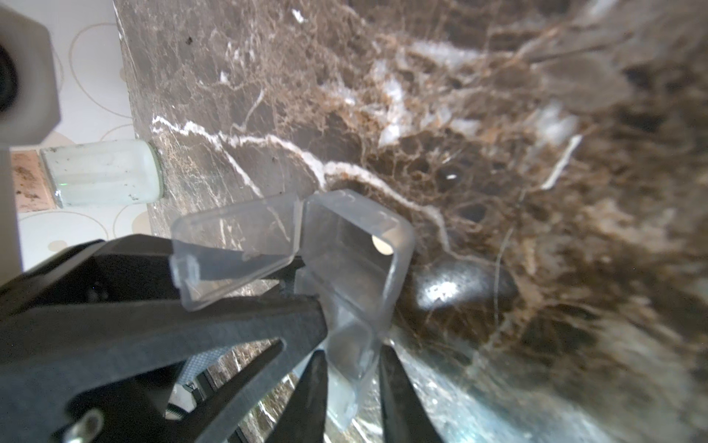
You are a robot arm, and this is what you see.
Can you tell if pixel [324, 393] is more than 20cm away from the camera? Write 1 for yes and 0 for no. Answer: 0
Can you tell if pixel [143, 85] is more than 10cm away from the camera? Write 1 for yes and 0 for no. Answer: 1
Can you tell if pixel [591, 385] is more than 20cm away from the camera? Write 1 for yes and 0 for no. Answer: 0
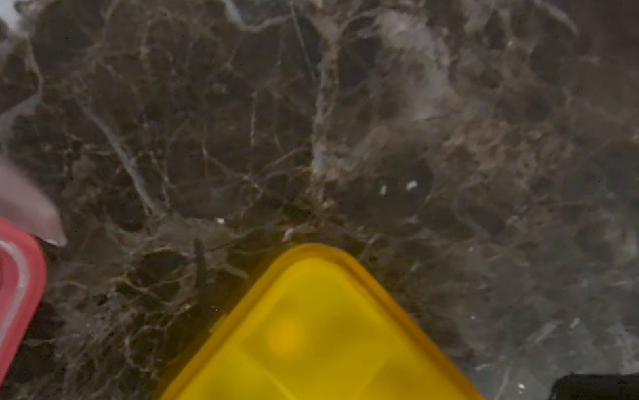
Can you tell if pixel [318, 390] is more than 21cm away from the camera? Write 1 for yes and 0 for no. Answer: 0
Can you tell if pixel [371, 41] is more than 30cm away from the camera? Write 1 for yes and 0 for no. Answer: 0
Can you tell if pixel [322, 340] is more than 23cm away from the camera? Write 1 for yes and 0 for no. Answer: 0
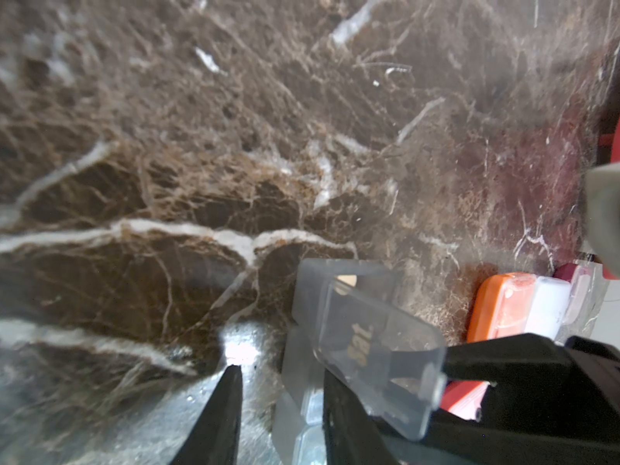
Can you tell if pixel [4, 35] is more than 3.2cm away from the camera? Write 1 for yes and 0 for no. Answer: 1
Can you tell if pixel [348, 111] is more than 4cm away from the camera? Write 1 for yes and 0 for no. Answer: 1
Can you tell if pixel [15, 184] is more than 2.6cm away from the camera? Write 1 for yes and 0 for no. Answer: 1
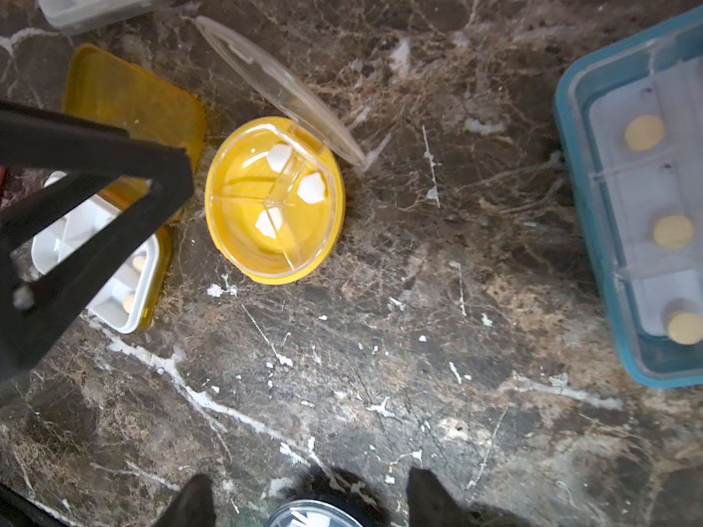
Can you tell if pixel [600, 352] is more than 39cm away from the camera? Write 1 for yes and 0 for no. Answer: 0
Can you tell if pixel [288, 440] is more than 15cm away from the camera? Write 1 for yes and 0 for no. Answer: 1
Can you tell if pixel [533, 24] is more than 38cm away from the camera? Write 1 for yes and 0 for no. Answer: 0
